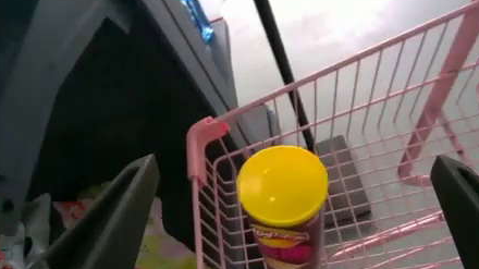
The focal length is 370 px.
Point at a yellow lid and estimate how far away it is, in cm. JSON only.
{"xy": [282, 175], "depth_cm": 29.4}
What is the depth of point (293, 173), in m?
0.294
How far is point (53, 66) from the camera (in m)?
0.279
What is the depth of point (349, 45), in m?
1.586
